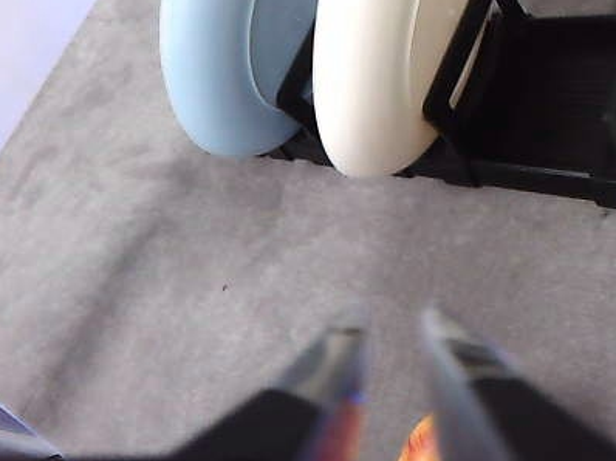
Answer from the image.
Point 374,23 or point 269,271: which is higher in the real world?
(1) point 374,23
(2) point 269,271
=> 1
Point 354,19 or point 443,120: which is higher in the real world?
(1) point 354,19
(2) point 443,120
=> 1
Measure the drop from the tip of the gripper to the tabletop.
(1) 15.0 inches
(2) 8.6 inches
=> 2
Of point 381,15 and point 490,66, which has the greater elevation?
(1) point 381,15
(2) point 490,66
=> 1
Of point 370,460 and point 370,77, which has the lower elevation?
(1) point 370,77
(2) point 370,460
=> 2
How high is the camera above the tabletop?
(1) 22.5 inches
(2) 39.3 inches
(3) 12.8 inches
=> 3
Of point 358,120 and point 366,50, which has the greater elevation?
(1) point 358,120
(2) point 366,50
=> 2
